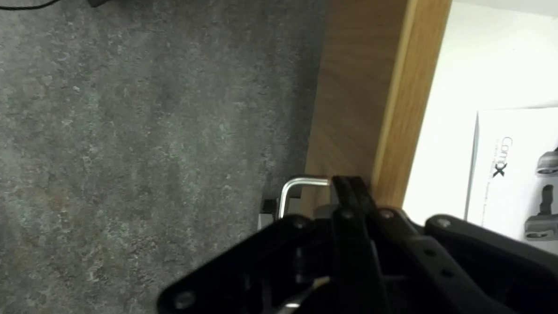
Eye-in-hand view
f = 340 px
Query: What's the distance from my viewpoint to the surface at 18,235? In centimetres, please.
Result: That's 106.6 centimetres.
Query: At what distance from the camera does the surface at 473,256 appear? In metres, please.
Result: It's roughly 0.108 metres from the lens.
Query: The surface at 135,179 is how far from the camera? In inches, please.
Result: About 41.1 inches.
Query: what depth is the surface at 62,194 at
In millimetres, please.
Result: I'd estimate 1038 millimetres.
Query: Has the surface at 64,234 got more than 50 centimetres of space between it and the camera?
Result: Yes
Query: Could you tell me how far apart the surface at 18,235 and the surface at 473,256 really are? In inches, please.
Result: Estimated: 51.3 inches.
